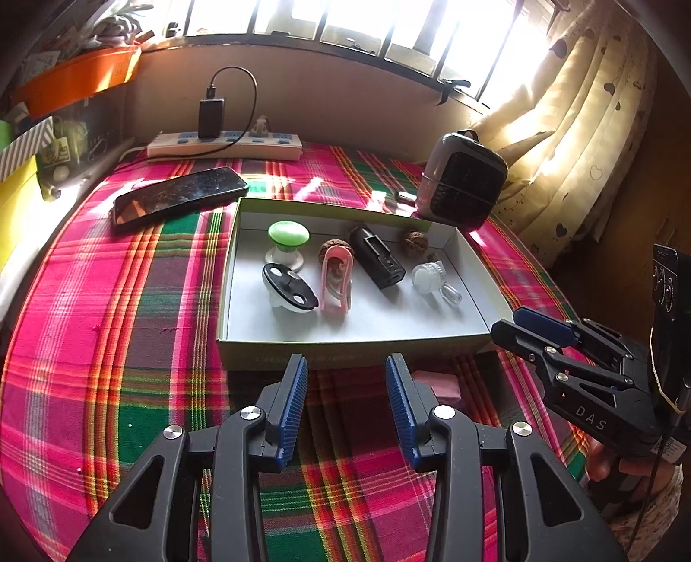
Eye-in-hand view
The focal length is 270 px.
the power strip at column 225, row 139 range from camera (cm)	33.8
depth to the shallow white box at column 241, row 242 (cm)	22.5
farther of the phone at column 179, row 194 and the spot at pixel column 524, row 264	spot at pixel column 524, row 264
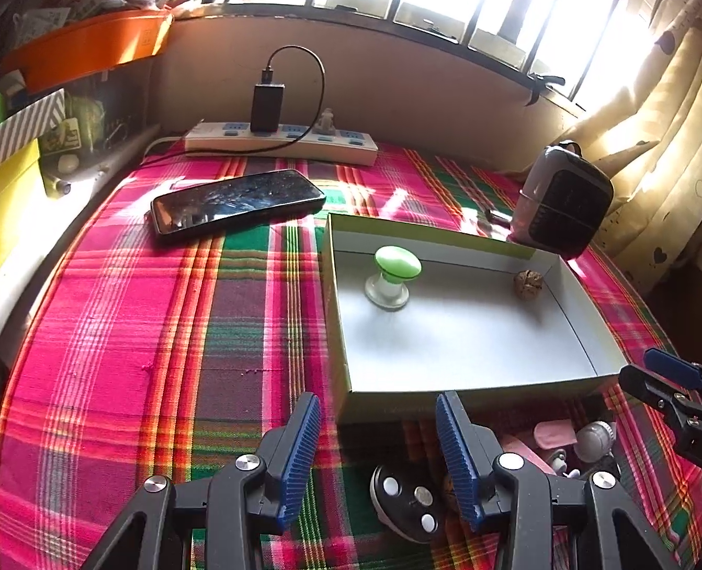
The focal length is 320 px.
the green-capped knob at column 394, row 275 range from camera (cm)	20.7
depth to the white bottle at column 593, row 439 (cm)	15.1
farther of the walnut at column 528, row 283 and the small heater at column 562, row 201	small heater
